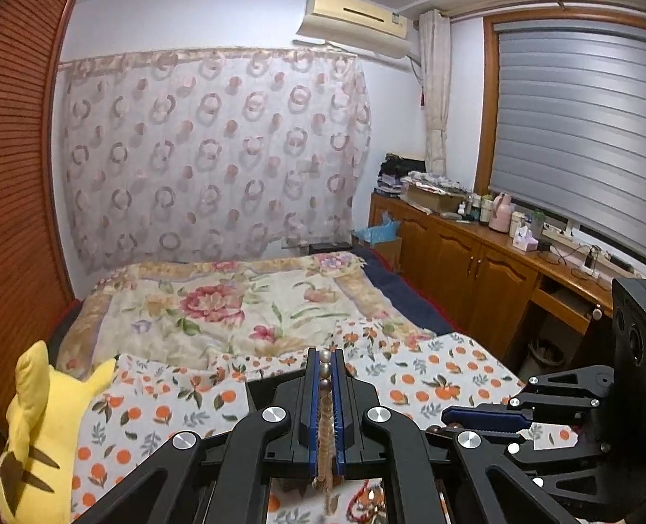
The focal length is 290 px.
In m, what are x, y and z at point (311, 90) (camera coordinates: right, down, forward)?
(-0.087, -1.250, 1.843)

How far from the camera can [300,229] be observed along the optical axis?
222.2 cm

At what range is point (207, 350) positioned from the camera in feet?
2.568

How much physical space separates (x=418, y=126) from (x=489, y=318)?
171.3cm

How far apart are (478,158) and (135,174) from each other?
93.38 inches

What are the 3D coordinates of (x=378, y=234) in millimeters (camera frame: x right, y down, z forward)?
(386, -196, 1996)

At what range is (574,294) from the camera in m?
1.016

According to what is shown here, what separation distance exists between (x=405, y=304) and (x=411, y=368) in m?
0.756

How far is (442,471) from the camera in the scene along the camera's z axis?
0.058 meters

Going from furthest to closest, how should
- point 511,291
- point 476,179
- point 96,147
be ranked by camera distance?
point 476,179 → point 96,147 → point 511,291

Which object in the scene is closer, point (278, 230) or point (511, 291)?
point (511, 291)

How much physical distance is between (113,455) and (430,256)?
6.105ft

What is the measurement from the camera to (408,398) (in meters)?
0.367

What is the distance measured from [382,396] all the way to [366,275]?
1035 mm

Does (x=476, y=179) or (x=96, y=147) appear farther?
(x=476, y=179)

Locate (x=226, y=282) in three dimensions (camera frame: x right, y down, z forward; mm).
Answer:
(-428, 87, 1228)

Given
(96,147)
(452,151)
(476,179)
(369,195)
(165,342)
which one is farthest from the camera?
(369,195)

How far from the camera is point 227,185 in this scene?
1.897 m

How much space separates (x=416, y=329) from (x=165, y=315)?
36.38 inches

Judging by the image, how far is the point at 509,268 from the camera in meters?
1.260

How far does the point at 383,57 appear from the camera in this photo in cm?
192.5

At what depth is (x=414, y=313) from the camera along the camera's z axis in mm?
1103

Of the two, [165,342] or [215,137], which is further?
[215,137]
